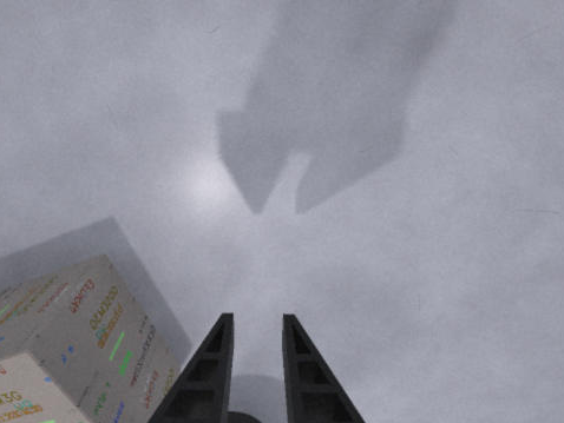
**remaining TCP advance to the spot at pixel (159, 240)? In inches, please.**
2.9 in

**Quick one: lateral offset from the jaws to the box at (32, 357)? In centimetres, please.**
left 9.5 cm

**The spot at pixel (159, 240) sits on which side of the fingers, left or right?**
left

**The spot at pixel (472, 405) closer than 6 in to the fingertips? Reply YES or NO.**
NO

